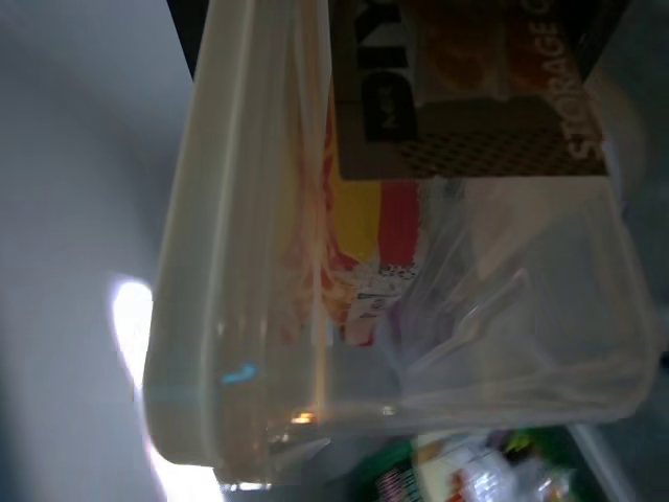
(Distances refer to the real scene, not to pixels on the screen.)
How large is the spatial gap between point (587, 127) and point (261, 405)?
0.235 ft

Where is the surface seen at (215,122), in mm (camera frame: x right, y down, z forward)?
(-20, -23, 70)

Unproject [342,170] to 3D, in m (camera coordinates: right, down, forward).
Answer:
(0.001, -0.012, 0.059)

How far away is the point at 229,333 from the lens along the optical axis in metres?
0.063

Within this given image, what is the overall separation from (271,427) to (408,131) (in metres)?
0.052

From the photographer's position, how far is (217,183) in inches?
2.66

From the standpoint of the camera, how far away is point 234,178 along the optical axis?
7.0cm

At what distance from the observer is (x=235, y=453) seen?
0.060 meters

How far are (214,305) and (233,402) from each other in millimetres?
15

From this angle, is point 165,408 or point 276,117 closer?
point 165,408

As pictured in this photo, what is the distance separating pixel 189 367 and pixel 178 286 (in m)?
0.012

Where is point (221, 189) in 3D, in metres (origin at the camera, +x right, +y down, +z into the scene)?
(-0.019, -0.011, 0.067)

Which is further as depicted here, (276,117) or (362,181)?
(276,117)

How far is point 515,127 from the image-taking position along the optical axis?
0.200ft

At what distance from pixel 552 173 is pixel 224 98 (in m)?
0.054

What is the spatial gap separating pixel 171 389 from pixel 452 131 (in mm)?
54

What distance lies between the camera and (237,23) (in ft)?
0.238

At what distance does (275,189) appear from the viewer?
0.265ft

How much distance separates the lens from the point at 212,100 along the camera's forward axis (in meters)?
0.071

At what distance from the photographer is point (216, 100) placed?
7.1cm
